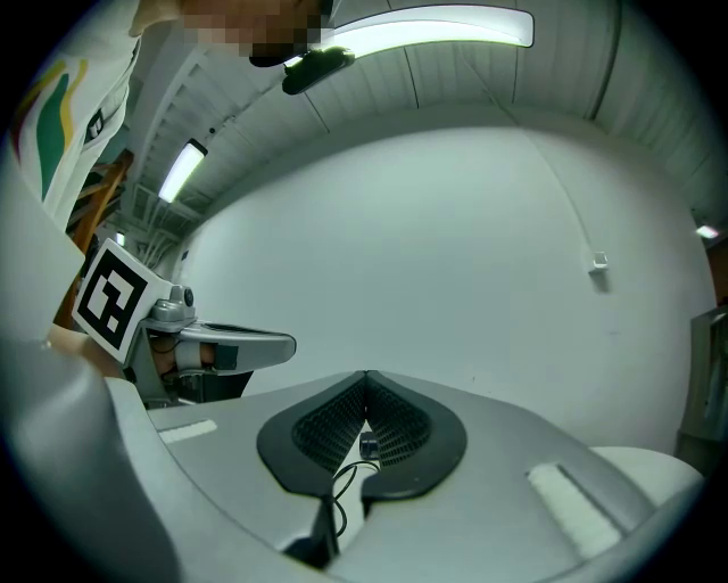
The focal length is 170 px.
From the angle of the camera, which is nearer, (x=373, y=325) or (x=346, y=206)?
(x=373, y=325)

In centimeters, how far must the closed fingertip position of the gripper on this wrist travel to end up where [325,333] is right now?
56.2

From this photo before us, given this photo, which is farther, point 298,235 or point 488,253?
point 298,235

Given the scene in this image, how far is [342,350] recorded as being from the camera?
595 millimetres

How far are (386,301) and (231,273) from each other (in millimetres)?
1078

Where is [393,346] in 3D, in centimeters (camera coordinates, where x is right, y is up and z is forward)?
(8.6, -18.9, 54.2)

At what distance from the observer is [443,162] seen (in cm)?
66.5

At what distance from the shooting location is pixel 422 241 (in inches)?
23.67

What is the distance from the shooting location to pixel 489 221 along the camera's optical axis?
53.2cm

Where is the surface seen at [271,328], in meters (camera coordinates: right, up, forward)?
(-0.451, -0.187, 0.741)

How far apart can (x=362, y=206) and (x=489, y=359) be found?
772mm

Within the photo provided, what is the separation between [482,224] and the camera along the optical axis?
53.8 cm

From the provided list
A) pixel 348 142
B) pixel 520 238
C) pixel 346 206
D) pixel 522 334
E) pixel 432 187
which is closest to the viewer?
pixel 522 334

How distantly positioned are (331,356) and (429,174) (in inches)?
34.49

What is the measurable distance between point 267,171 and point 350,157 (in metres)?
0.95

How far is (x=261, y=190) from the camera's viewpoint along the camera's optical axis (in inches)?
46.32

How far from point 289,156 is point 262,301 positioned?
1.29m

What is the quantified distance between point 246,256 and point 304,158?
0.85 metres

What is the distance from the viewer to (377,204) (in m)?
0.72

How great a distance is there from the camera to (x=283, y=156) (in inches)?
49.39

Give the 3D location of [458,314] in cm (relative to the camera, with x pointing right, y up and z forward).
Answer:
(29.0, -8.1, 49.9)

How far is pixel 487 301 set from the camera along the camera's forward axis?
478mm

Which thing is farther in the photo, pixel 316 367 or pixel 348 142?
pixel 348 142

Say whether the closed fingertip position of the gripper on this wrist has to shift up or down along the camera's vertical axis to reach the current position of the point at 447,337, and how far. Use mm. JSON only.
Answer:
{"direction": "down", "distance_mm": 98}

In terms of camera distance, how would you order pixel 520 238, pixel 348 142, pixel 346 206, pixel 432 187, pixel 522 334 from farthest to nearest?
pixel 348 142
pixel 346 206
pixel 432 187
pixel 520 238
pixel 522 334

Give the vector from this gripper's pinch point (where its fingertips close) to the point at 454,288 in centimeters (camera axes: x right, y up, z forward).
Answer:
(29.2, 5.4, 41.7)

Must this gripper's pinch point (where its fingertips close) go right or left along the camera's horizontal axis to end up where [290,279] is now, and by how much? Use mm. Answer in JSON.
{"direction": "left", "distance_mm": 353}
